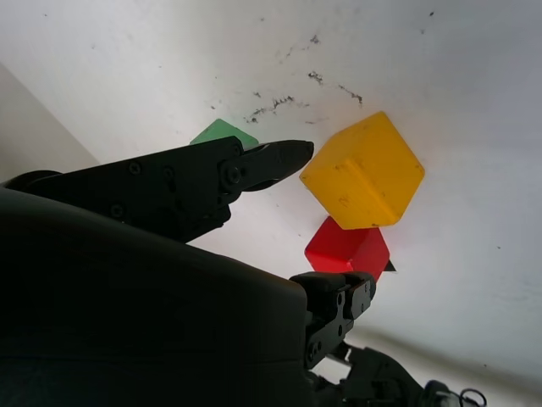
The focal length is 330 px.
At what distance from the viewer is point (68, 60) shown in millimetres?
419

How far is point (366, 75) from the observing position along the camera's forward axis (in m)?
0.189

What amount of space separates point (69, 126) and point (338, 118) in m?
0.618

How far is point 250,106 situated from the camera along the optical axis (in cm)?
26.7

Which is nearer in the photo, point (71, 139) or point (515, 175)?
point (515, 175)

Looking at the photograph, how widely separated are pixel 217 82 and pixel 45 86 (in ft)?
1.500

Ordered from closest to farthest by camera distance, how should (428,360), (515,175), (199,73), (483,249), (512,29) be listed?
1. (512,29)
2. (515,175)
3. (483,249)
4. (199,73)
5. (428,360)

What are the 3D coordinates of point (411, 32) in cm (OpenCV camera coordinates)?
(6.4, -8.3, 16.0)

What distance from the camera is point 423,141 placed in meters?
0.197

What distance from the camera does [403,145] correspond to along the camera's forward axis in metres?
0.201

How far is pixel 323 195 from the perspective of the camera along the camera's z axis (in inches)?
7.78

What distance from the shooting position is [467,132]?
178mm

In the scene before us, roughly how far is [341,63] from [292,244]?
0.251 meters

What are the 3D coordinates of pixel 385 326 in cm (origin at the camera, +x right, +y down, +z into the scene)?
(13.3, 15.1, 41.1)

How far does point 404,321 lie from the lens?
0.373m

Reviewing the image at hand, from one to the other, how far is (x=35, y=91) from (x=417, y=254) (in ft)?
2.309

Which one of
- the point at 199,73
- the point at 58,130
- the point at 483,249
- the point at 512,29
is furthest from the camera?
the point at 58,130

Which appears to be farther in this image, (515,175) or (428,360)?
(428,360)

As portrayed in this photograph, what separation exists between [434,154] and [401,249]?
0.109m

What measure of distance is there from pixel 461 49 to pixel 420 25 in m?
0.022

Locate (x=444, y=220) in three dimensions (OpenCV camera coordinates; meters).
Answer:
(0.116, 0.011, 0.232)

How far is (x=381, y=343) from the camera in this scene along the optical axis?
45.0cm

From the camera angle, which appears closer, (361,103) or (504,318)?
(361,103)
